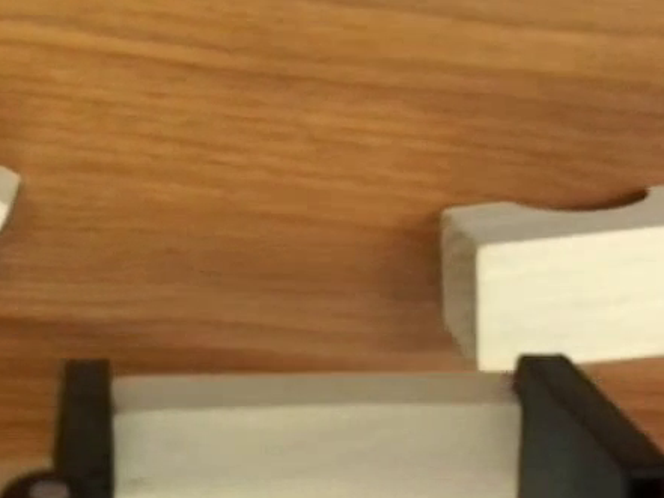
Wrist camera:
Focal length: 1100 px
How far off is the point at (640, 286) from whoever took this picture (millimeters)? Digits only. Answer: 243
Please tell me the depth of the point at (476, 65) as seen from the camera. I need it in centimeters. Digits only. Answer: 26.0
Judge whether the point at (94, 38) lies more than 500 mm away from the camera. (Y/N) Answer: N
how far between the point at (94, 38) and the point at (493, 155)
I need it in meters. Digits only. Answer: 0.096
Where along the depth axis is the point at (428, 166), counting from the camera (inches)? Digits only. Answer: 10.5
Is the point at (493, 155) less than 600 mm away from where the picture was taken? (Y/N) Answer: Y
